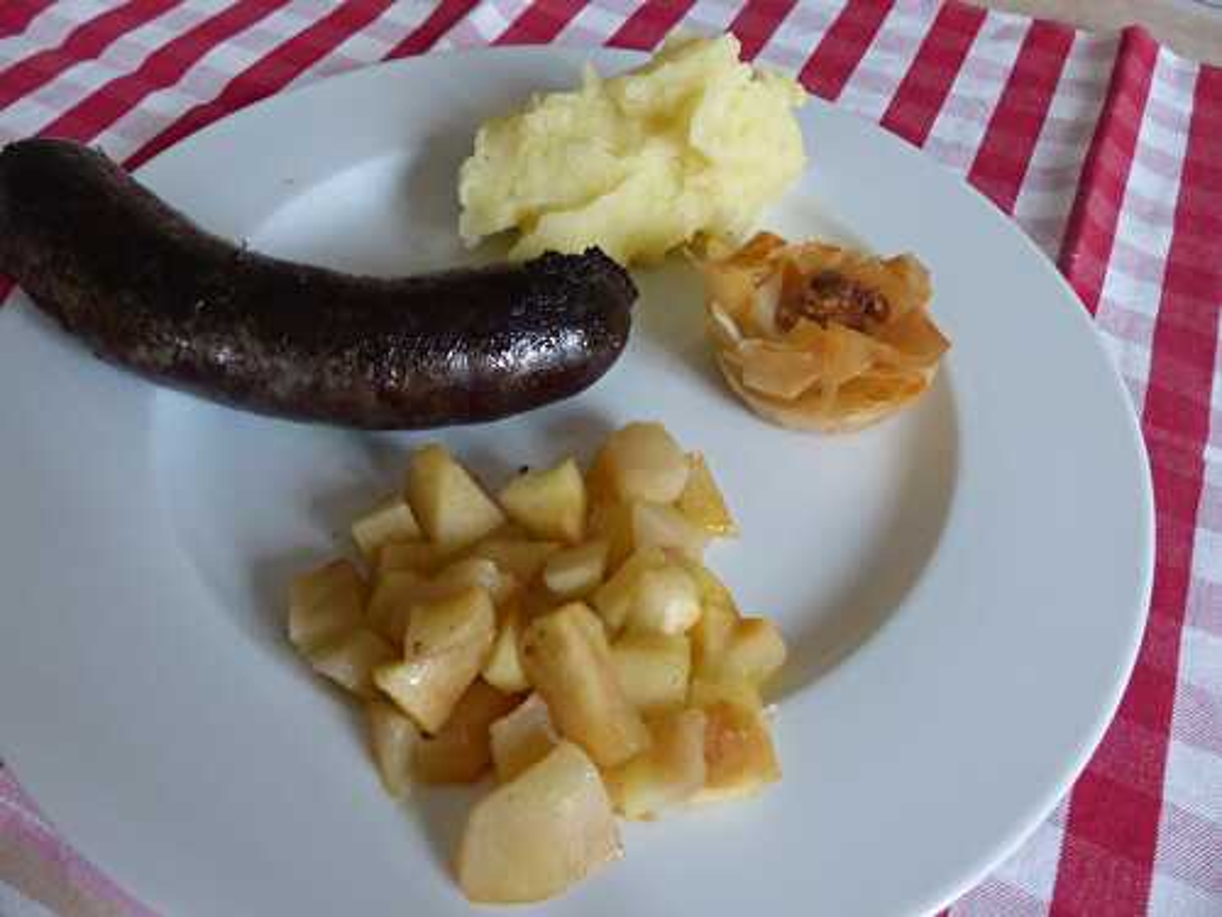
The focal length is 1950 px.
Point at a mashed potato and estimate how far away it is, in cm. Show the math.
Pixel: (639, 157)
Edge pixels: (460, 201), (802, 101)
Apparent size = √((802 − 460)² + (201 − 101)²) = 356 px
Physical size ≈ 8.9 cm
Distance from the camera = focal length × physical size / apparent size = 1950 × 8.9 / 356 = 48.8 cm
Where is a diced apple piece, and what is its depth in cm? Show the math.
Pixel: (538, 832)
Edge pixels: (465, 893), (600, 778)
Apparent size = √((600 − 465)² + (893 − 778)²) = 177 px
Physical size ≈ 3.4 cm
Distance from the camera = focal length × physical size / apparent size = 1950 × 3.4 / 177 = 37.5 cm
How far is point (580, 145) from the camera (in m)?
0.481
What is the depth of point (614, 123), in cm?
48.6
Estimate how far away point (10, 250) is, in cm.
44.8
